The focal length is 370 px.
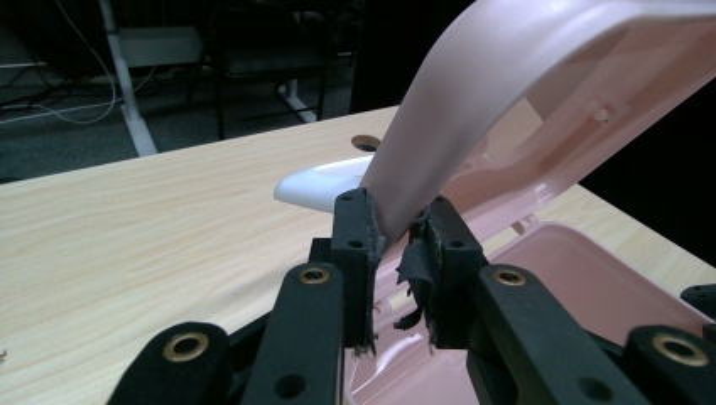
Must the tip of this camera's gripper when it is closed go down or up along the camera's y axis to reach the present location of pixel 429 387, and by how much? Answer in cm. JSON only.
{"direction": "down", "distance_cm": 14.0}

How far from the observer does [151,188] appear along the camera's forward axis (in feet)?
1.372

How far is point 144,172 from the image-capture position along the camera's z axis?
0.436 meters

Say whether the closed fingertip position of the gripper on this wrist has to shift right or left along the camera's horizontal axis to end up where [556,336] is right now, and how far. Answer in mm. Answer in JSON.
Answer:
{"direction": "right", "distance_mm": 20}

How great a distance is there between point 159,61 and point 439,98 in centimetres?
173.4

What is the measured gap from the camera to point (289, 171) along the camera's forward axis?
48.2cm

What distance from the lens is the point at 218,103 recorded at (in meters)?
1.291

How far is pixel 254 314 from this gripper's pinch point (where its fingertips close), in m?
0.245

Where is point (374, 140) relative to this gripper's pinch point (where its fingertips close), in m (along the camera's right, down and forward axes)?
(0.016, -0.105, 0.466)

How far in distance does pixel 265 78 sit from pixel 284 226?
1.037m

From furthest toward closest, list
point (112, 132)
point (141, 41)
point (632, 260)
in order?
point (112, 132), point (141, 41), point (632, 260)

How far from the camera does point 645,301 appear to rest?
246 mm

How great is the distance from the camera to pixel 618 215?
1.704 feet

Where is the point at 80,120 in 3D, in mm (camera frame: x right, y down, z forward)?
(-1183, -350, 1548)

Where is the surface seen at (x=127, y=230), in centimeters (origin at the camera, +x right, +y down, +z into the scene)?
(-23.2, 2.8, 36.7)

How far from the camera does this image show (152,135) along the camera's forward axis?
1535 mm

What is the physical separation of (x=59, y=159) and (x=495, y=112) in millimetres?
1717

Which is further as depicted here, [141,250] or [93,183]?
[93,183]

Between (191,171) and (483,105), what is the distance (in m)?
0.441

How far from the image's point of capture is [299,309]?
62 mm

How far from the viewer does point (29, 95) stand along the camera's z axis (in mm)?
1616

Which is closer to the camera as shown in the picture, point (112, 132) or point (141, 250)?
point (141, 250)

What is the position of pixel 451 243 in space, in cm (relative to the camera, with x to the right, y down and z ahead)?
(2.0, 0.9, 8.0)

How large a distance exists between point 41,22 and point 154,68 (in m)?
0.427

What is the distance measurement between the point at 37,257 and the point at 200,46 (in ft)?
4.697

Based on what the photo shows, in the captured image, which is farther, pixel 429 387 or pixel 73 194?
pixel 73 194

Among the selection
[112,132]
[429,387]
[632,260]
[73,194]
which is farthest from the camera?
[112,132]
